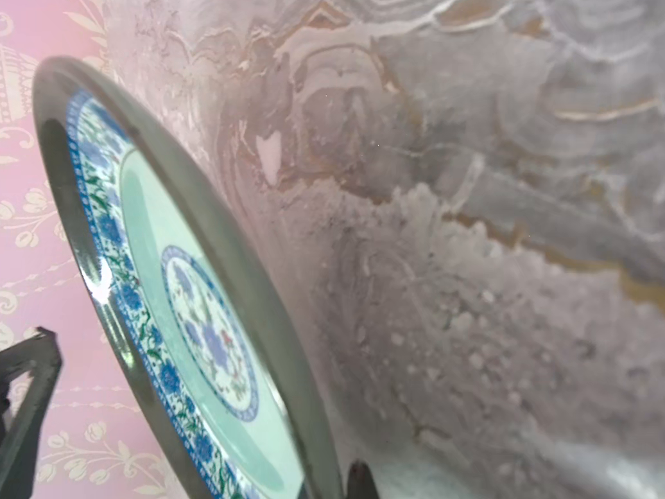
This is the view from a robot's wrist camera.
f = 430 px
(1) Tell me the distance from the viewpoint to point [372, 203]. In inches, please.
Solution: 4.2 inches
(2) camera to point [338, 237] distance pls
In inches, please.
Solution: 4.9 inches
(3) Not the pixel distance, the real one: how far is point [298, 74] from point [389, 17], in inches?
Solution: 1.7 inches
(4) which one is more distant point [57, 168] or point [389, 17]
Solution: Point [57, 168]
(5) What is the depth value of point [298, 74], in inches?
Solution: 5.1 inches
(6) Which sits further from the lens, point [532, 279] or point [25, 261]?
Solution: Point [25, 261]
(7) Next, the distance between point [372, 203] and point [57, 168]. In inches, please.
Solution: 4.3 inches
